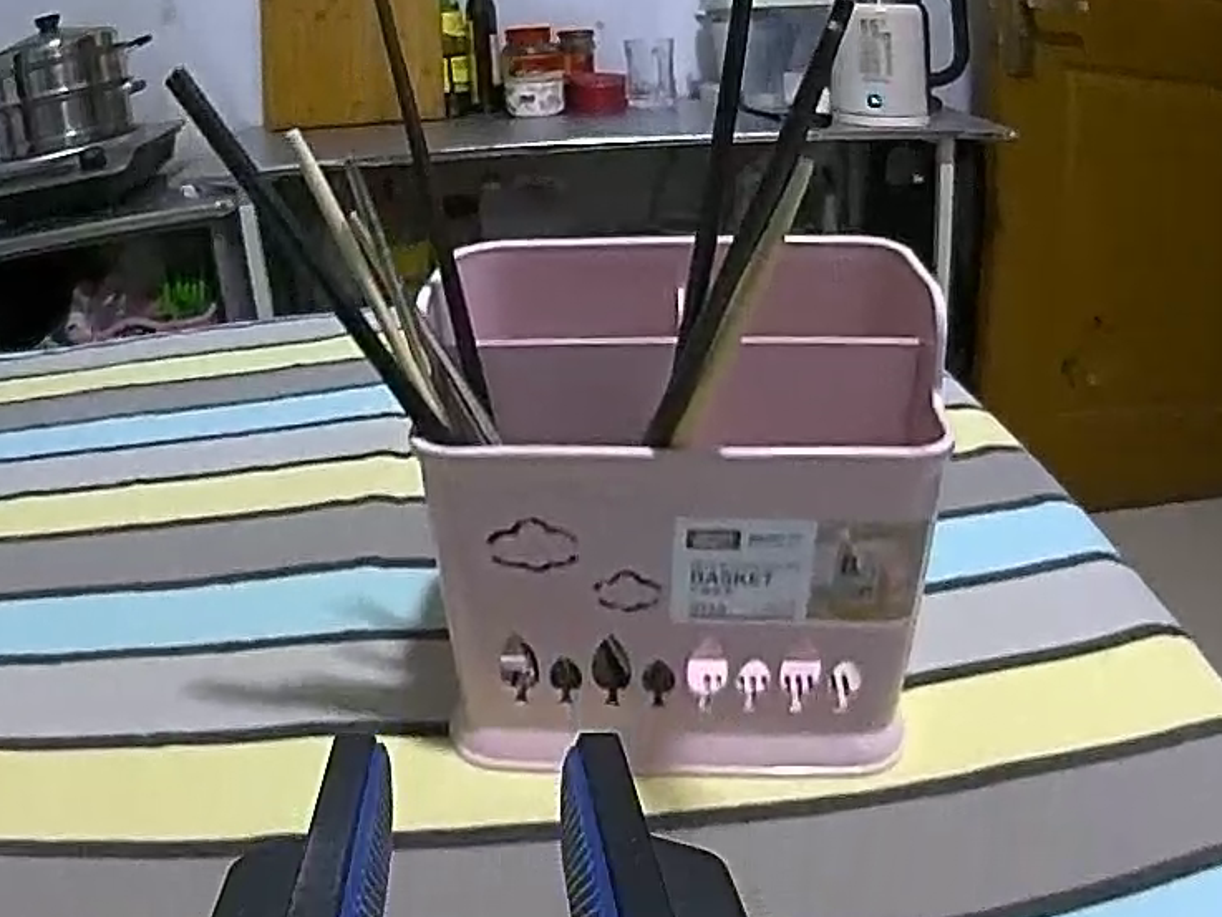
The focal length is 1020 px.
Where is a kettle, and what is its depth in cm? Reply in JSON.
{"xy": [884, 77], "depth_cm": 120.6}
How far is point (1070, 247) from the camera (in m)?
1.395
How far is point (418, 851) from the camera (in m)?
0.282
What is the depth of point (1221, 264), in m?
1.405
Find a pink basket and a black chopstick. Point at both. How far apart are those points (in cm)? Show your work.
Pink basket: pixel (708, 601), depth ≈ 27.1 cm
Black chopstick: pixel (286, 226), depth ≈ 25.4 cm
Gap in the image plane ≈ 14.9 cm
Depth gap = 27.1 - 25.4 = 1.7 cm
Total distance = √(gap in the image plane² + depth gap²) = √(14.9² + 1.7²) = 15.0 cm
